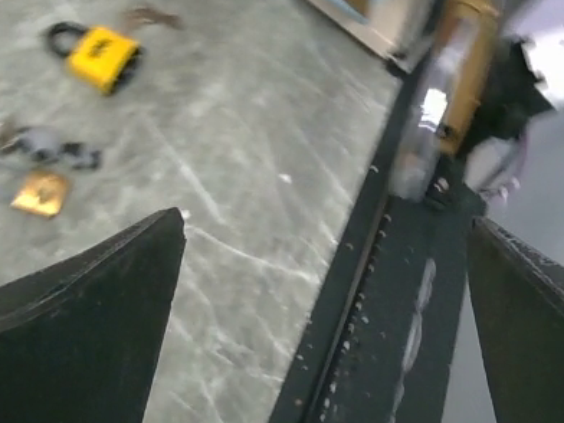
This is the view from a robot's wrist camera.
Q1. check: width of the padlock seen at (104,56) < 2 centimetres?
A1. nope

